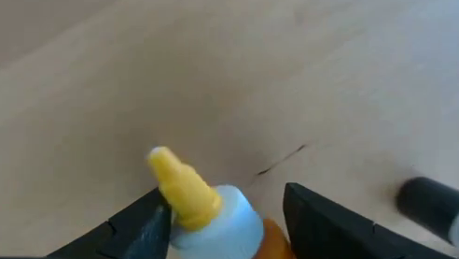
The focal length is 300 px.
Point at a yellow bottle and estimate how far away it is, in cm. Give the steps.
Pixel: (230, 244)
Opposite edges: (179, 254), (258, 215)
Apparent span = sqrt((258 - 179)**2 + (254 - 215)**2) = 88 px
Physical span ~ 2.9 cm
Distance = focal length * physical span / apparent span = 300 * 2.9 / 88 = 9.9 cm
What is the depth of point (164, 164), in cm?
9.5
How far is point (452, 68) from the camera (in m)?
0.121
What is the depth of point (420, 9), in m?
0.113
